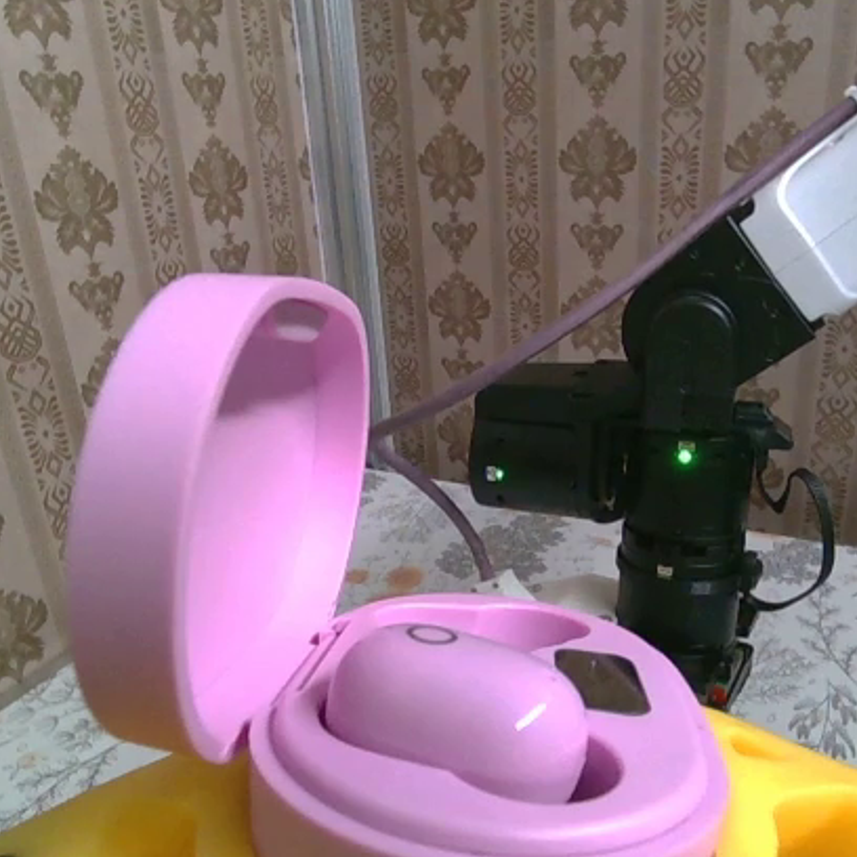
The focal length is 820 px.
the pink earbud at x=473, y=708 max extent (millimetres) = 23
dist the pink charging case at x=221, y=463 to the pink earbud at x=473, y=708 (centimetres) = 3.6
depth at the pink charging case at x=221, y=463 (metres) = 0.084
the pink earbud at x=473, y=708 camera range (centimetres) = 6.8
